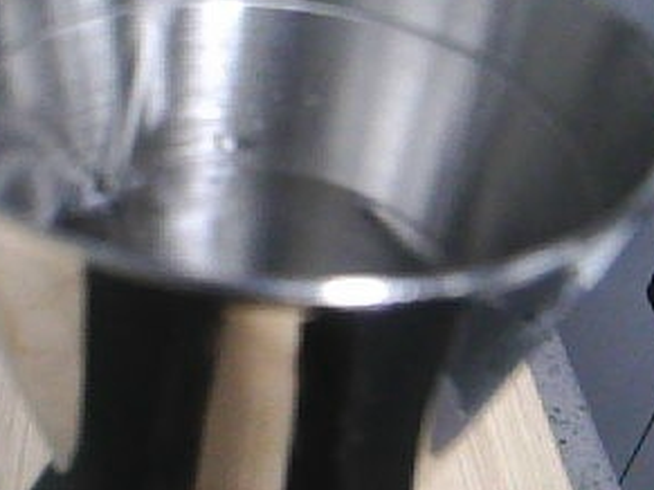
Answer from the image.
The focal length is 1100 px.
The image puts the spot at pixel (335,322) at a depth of 6.1 cm.
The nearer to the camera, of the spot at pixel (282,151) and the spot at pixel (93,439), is the spot at pixel (93,439).
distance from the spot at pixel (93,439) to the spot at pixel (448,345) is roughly 2.5 cm
